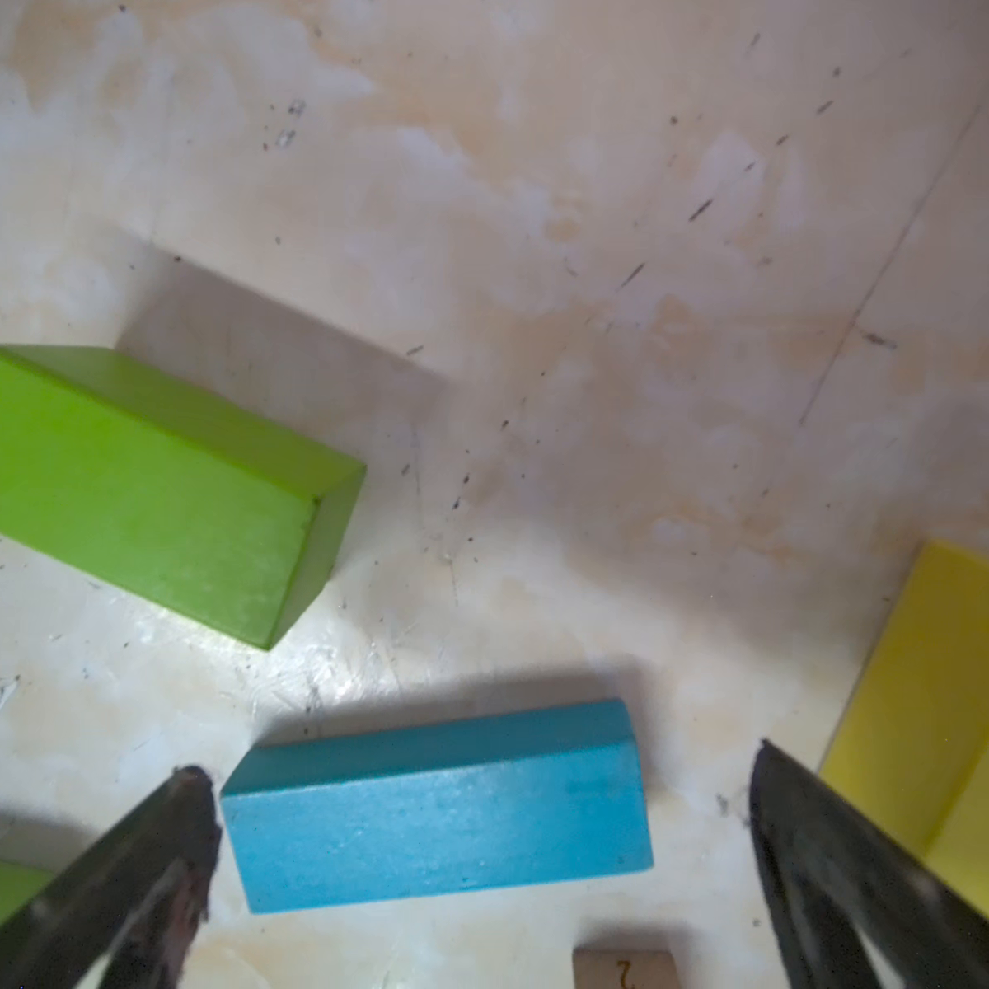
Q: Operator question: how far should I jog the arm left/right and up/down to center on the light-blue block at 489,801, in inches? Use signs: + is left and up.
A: (+0.0, -0.8)
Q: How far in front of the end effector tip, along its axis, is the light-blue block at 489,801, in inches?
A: 0.5
